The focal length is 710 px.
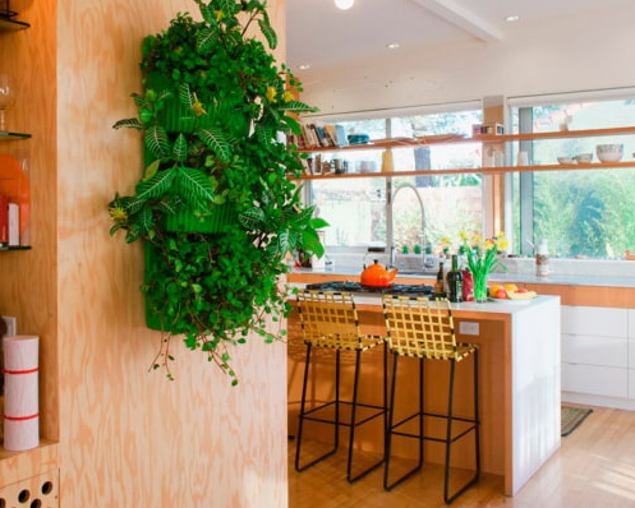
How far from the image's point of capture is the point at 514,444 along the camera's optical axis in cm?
346

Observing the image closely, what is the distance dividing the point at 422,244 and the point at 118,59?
5.03m

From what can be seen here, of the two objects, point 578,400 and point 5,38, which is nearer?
point 5,38

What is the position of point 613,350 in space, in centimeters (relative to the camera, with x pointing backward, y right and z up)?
(-505, 208, -67)

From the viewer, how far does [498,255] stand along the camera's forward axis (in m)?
6.20

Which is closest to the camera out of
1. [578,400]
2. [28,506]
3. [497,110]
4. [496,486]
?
[28,506]

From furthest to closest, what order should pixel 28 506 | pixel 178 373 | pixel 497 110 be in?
pixel 497 110 → pixel 178 373 → pixel 28 506

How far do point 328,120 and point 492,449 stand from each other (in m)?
4.39

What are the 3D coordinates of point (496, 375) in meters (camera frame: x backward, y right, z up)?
(-3.69, 0.92, -0.63)

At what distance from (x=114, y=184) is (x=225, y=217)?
1.16ft

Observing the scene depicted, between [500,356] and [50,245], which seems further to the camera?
[500,356]

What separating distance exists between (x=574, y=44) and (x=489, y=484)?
378cm

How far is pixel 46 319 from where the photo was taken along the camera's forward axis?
2.00 m

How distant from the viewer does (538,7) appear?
5.47 m

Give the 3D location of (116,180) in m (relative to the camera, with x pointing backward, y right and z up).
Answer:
(-2.14, -0.61, 0.23)

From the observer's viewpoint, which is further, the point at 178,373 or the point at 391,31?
the point at 391,31

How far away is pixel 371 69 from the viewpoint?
6.94 meters

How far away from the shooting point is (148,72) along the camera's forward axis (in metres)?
2.18

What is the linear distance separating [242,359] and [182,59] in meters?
1.14

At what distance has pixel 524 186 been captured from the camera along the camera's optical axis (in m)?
6.22

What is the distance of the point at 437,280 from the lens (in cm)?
402

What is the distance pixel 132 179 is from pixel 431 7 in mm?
3632

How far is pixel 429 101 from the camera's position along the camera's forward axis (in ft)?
21.6
